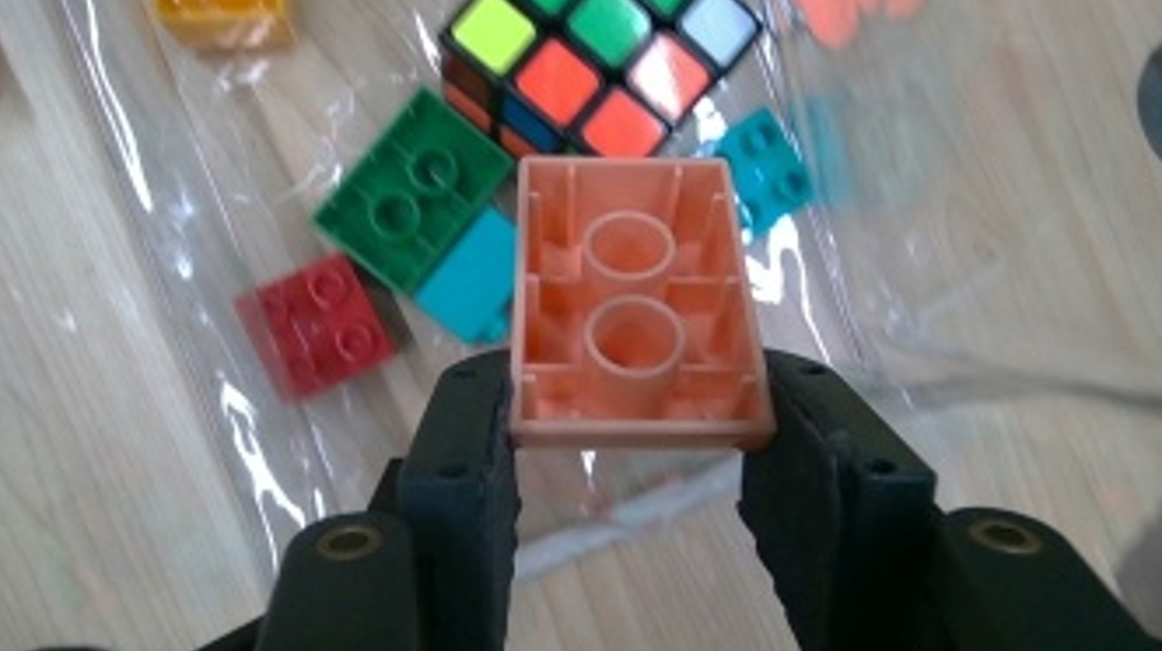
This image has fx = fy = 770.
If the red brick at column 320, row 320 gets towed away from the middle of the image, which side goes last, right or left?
Right.
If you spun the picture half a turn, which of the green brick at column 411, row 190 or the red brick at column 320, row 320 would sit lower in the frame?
The green brick.
